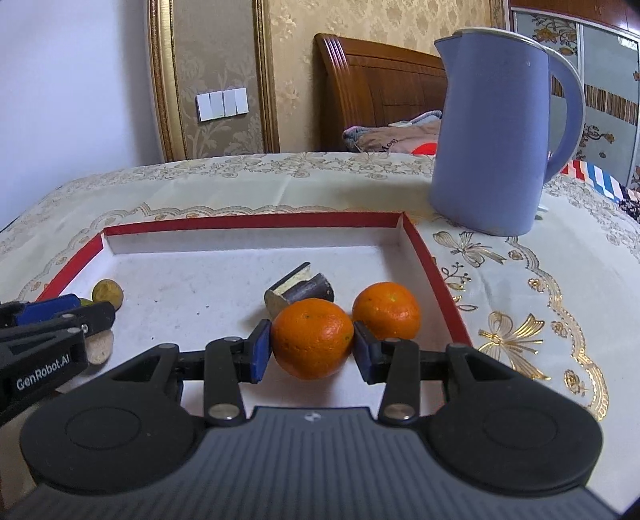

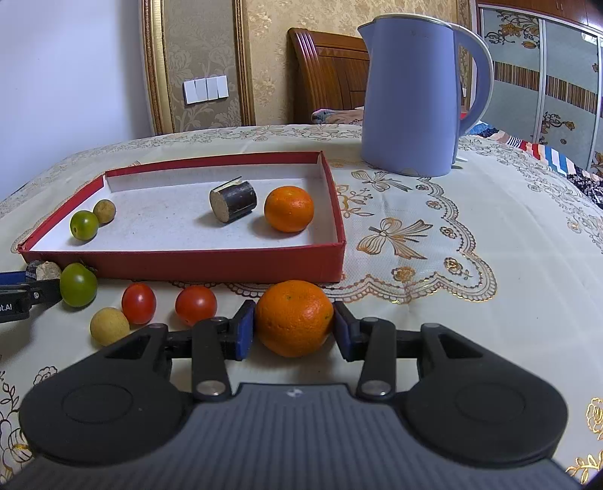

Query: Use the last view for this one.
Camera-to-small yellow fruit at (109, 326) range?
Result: 14.2 cm
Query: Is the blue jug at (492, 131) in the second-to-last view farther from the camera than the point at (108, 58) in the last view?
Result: no
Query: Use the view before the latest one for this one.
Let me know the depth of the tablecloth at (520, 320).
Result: 18.7 cm
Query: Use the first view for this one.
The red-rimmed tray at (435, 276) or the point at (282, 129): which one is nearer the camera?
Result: the red-rimmed tray at (435, 276)
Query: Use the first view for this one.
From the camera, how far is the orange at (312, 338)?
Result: 11.9 cm
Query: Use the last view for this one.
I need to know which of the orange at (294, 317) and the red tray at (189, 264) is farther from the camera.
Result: the red tray
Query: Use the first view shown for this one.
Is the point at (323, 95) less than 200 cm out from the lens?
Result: yes
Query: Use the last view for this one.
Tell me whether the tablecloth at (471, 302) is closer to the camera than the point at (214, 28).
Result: yes
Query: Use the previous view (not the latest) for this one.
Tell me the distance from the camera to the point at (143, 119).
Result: 78.9 cm
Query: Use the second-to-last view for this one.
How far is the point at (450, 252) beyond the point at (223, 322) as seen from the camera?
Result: 6.2 cm
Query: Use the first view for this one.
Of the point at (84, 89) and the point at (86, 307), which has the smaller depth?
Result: the point at (86, 307)
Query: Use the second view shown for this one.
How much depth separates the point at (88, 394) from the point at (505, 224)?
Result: 20.5 cm
